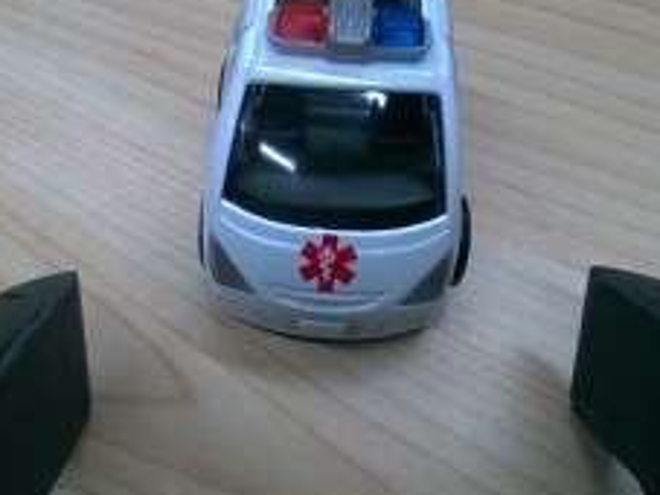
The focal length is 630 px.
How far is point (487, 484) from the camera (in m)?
0.097
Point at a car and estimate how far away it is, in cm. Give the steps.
Pixel: (335, 216)
Edge pixels: (216, 129), (457, 129)
Apparent size = 457 − 216 = 241 px
Real size ≈ 3.4 cm
Distance from the camera = focal length × real size / apparent size = 630 × 3.4 / 241 = 8.9 cm
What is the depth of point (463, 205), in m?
0.100
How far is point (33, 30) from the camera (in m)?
0.145
